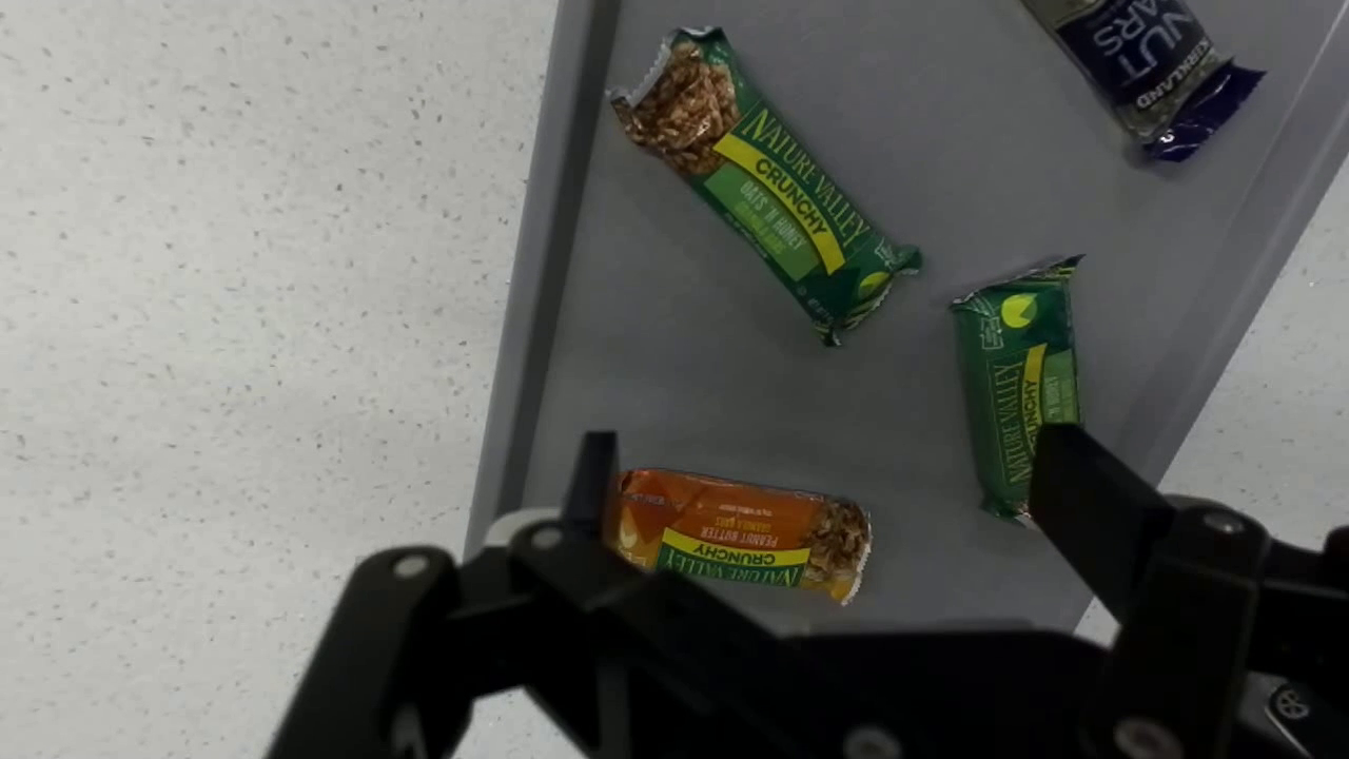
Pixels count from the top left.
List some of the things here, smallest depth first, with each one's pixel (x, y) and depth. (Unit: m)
1. nut bar: [697, 110], 0.264 m
2. nut bar: [1162, 76], 0.277 m
3. gray tray: [961, 128], 0.296 m
4. green granola bar: [1016, 351], 0.313 m
5. nut bar: [690, 524], 0.329 m

